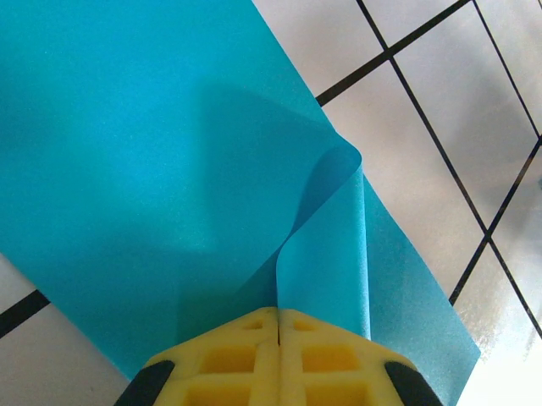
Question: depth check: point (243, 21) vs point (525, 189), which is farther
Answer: point (525, 189)

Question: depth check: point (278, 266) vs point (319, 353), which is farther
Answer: point (278, 266)

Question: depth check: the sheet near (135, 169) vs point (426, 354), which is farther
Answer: point (426, 354)

